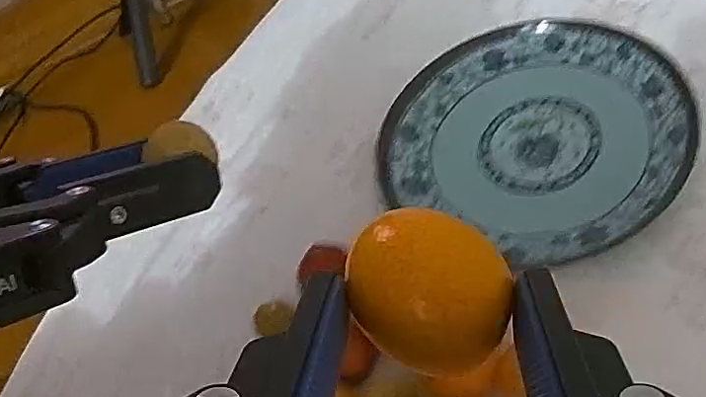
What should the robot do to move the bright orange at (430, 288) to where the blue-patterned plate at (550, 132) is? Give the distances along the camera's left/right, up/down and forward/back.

Right: 6.5 cm, then up: 2.8 cm, then forward: 21.9 cm.

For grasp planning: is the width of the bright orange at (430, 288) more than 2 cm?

Yep.

